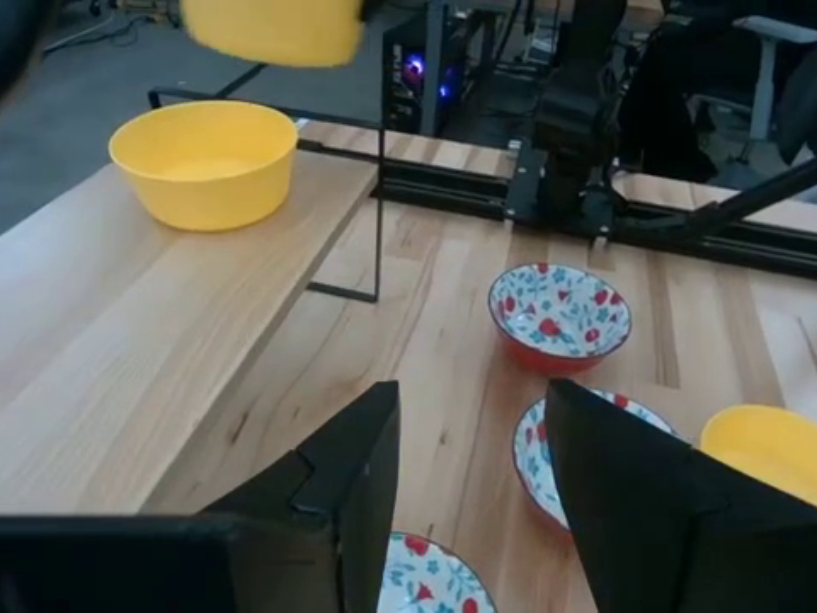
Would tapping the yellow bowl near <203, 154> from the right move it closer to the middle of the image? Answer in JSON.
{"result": "no"}
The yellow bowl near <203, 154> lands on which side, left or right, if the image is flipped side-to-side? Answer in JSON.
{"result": "right"}
